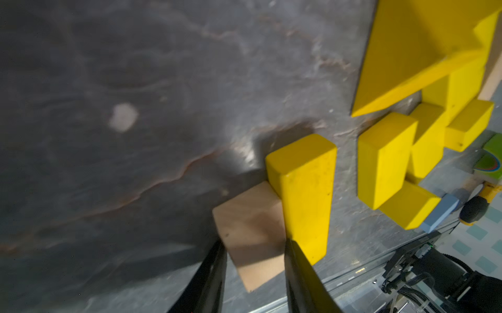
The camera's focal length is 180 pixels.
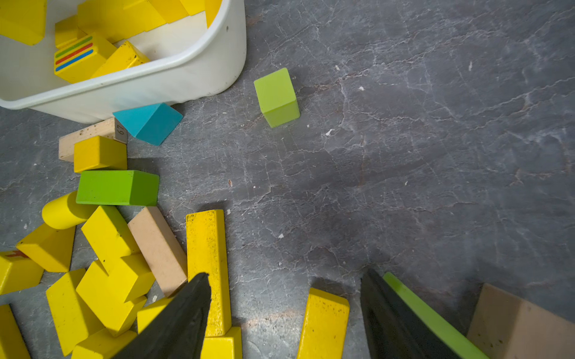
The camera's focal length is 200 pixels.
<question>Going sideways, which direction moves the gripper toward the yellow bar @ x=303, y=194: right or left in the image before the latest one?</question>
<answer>Right.</answer>
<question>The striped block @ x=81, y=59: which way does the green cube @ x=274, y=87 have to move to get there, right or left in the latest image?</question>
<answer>Left.</answer>
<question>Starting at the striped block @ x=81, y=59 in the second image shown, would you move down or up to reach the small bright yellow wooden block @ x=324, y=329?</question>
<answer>Down.</answer>
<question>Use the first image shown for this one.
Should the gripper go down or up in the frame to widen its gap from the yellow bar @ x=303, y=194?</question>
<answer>Down.</answer>
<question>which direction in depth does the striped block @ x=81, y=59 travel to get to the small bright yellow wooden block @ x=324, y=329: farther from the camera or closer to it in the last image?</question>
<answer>Closer.</answer>
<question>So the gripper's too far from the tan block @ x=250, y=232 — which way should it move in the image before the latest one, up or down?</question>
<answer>Up.</answer>
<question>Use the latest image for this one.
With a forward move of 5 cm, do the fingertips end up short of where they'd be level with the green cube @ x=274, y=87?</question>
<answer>Yes.</answer>
